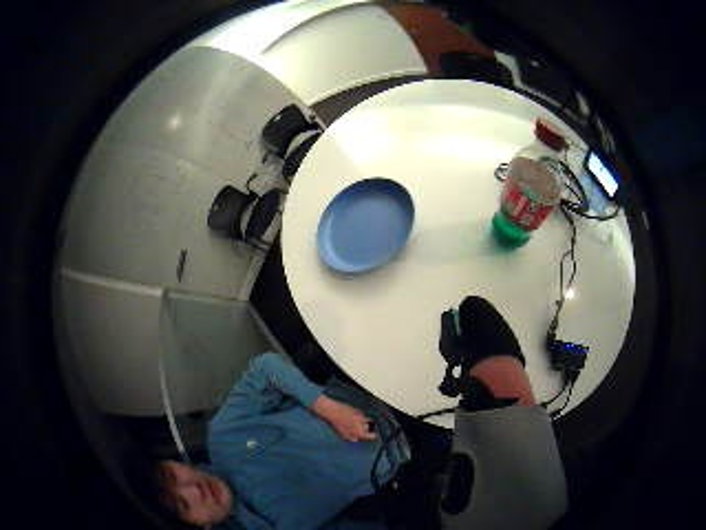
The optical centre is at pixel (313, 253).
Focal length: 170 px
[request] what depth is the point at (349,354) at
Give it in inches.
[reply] 13.1 in, roughly.
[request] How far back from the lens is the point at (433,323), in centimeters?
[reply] 25.0 cm or so.
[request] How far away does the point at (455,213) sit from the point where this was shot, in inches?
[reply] Approximately 10.7 in.
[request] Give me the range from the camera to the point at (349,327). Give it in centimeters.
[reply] 35.2 cm or so.
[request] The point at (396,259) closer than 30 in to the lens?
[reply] yes
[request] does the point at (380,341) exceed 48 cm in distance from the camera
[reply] no
